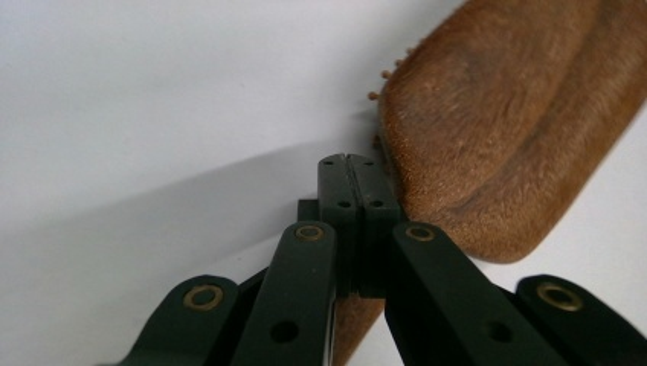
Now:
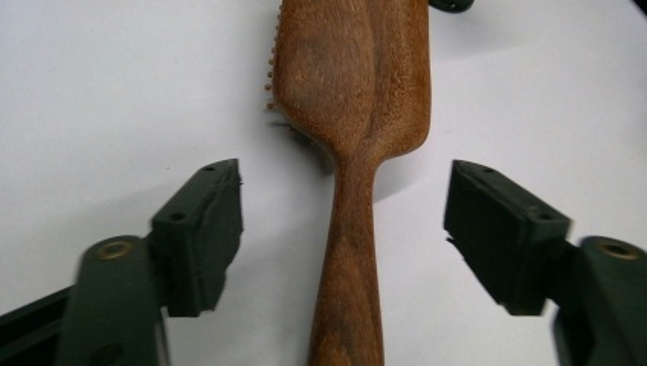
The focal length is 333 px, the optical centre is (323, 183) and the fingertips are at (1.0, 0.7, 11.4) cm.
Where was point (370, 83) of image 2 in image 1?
[506, 151]
